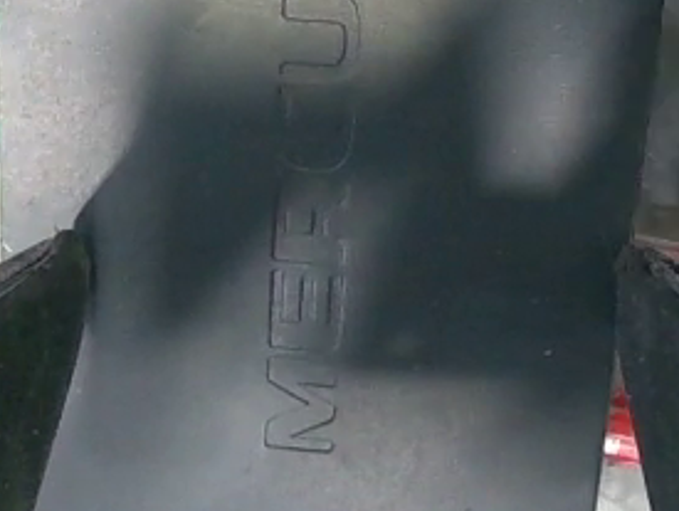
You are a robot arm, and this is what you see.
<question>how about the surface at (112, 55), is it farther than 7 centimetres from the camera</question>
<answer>yes</answer>
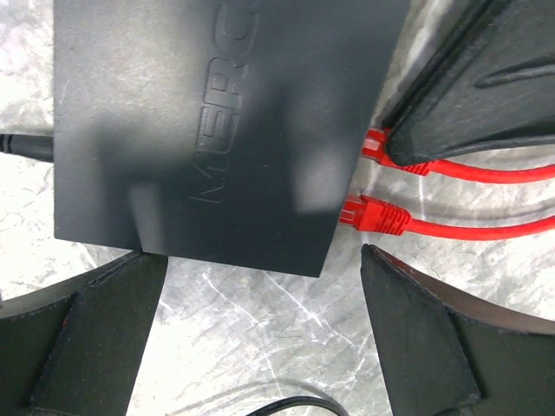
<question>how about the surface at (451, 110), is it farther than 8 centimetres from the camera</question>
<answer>yes</answer>
